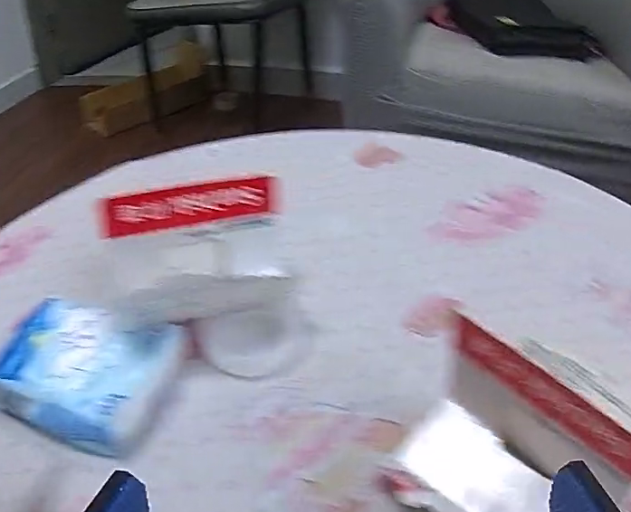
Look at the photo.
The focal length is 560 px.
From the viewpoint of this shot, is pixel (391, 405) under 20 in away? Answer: yes
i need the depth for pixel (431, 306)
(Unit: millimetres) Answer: roughly 241 mm
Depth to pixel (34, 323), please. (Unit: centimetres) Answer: roughly 21.7 cm
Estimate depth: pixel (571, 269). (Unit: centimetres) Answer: roughly 25.9 cm
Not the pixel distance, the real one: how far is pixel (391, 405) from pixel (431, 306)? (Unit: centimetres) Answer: roughly 5.9 cm
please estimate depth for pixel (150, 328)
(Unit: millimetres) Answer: roughly 210 mm
